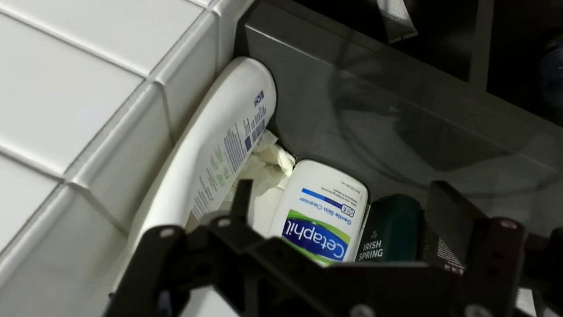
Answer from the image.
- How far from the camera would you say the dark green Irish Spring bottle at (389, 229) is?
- 36.0 cm
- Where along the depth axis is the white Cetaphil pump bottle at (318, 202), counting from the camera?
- 36.0 cm
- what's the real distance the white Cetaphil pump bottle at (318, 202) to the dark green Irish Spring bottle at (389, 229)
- 8.4 cm
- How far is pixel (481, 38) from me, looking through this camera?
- 33.2 cm
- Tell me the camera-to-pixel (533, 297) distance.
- 35.3 cm
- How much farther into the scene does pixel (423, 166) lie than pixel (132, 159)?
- 12.7 cm
